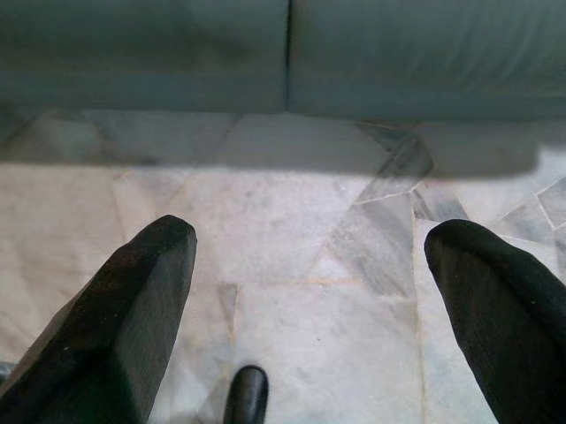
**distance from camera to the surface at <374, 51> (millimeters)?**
The camera is 382 millimeters from the surface at <374, 51>.

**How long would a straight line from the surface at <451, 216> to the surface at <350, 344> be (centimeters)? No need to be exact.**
Somewhere around 32 centimeters.

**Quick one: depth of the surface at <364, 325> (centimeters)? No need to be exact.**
It's 67 centimeters away.

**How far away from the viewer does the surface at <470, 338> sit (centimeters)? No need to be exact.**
Around 8 centimeters.

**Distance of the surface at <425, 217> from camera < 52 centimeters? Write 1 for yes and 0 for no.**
0

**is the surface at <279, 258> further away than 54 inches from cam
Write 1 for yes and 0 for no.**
0

